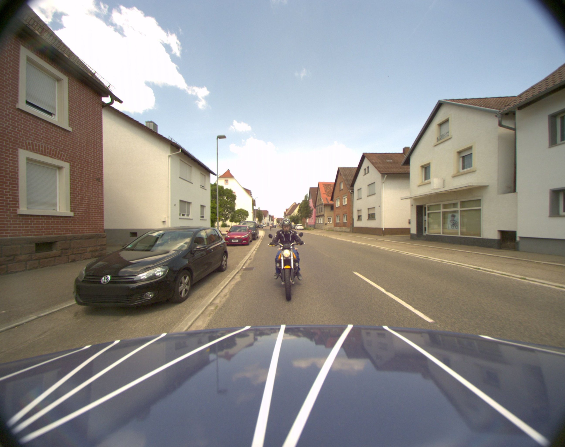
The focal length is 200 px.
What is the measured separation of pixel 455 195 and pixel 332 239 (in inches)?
397

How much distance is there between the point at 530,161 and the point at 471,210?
306cm

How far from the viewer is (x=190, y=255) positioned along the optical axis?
4.42 metres

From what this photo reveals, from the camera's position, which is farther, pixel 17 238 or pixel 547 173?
pixel 547 173

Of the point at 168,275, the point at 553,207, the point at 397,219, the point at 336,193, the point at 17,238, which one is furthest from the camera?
the point at 336,193

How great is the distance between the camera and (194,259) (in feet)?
14.8

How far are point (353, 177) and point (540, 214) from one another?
23947mm

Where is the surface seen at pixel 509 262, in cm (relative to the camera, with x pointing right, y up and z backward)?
(842, -138, -739)

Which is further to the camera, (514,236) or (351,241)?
(351,241)

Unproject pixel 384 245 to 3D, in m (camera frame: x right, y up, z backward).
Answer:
(6.97, -1.36, -13.74)

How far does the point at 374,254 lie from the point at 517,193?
6.26 meters

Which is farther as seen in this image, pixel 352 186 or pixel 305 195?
pixel 305 195

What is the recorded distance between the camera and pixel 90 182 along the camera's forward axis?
25.5 ft

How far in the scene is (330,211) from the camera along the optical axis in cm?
4477

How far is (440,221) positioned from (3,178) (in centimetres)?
1910

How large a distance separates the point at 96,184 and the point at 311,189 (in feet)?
174

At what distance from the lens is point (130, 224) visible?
1319cm

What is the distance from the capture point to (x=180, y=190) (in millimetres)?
14728

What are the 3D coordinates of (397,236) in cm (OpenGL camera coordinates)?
(1143, -103, -1996)

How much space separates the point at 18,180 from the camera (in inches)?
221

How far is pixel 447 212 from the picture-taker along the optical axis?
1204 cm

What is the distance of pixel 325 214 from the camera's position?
1765 inches

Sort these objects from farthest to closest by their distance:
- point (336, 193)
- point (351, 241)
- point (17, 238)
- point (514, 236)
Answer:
1. point (336, 193)
2. point (351, 241)
3. point (514, 236)
4. point (17, 238)
